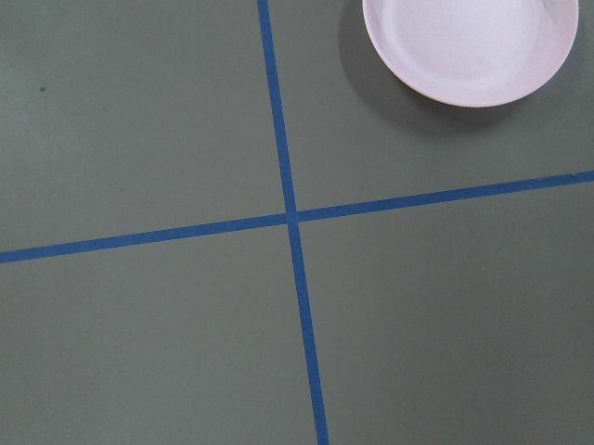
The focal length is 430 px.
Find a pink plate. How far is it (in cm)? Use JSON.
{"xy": [467, 53], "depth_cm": 41.1}
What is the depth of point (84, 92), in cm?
41.1
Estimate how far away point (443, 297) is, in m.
0.396
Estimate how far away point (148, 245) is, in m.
0.398
